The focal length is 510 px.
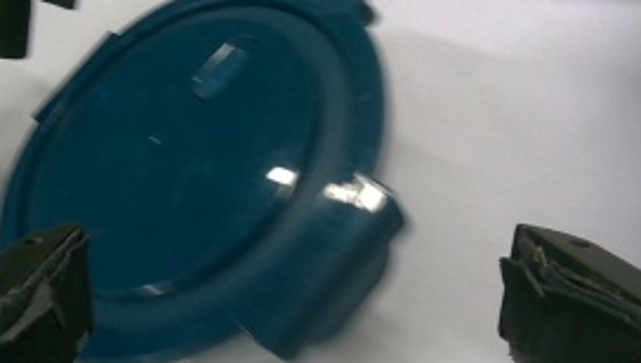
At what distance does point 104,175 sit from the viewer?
0.550 feet

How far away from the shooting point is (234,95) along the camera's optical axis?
16.5 centimetres

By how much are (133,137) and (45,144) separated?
0.146 ft

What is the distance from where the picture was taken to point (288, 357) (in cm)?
12.6

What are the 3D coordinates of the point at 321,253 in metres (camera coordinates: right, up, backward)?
(0.000, -0.018, -0.128)

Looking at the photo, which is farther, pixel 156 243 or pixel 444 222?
pixel 444 222

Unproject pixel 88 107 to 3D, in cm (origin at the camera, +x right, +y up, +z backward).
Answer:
(-8.9, 2.9, -18.9)

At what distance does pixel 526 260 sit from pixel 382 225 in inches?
1.81

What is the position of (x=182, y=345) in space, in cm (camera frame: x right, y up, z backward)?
(-3.6, -4.3, -12.7)

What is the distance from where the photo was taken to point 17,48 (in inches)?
6.95

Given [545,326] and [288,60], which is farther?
[288,60]

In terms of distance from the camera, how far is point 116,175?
0.544ft

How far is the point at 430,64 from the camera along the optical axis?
235mm

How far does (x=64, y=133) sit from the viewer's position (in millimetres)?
187

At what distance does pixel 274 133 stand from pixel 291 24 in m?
0.044

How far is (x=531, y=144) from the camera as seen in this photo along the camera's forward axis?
0.657ft

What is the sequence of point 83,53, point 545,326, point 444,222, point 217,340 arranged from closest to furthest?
point 545,326 < point 217,340 < point 444,222 < point 83,53

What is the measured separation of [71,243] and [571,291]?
0.079 metres

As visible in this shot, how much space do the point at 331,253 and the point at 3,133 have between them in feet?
0.980

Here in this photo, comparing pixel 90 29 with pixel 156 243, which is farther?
pixel 90 29

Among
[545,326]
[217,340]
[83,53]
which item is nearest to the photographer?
[545,326]

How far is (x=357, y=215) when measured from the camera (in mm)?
131

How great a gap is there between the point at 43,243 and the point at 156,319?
0.195 ft
